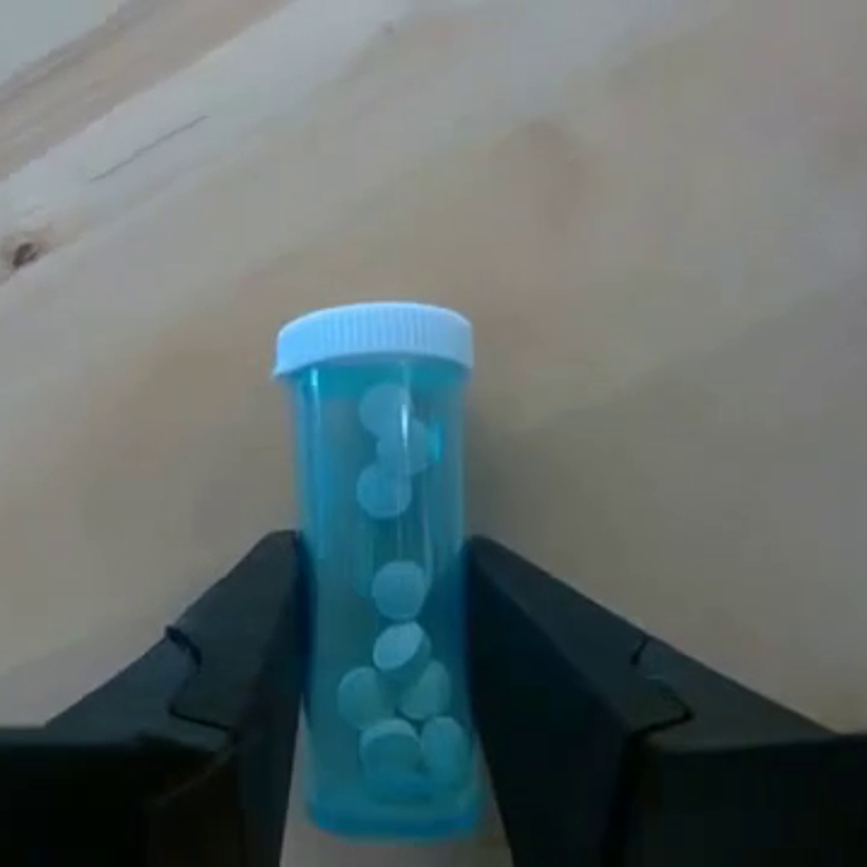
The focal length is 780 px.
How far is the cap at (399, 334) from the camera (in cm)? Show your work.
Physical size ≈ 2.3 cm
Edge pixels: (279, 340), (471, 332)
Size in the image = sqrt((471 - 279)^2 + (340 - 332)^2) = 192 px
Distance from the camera = focal length * physical size / size in the image = 780 * 2.3 / 192 = 9.3 cm
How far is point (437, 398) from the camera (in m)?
0.09
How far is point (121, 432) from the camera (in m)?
0.12
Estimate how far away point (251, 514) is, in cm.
11.4
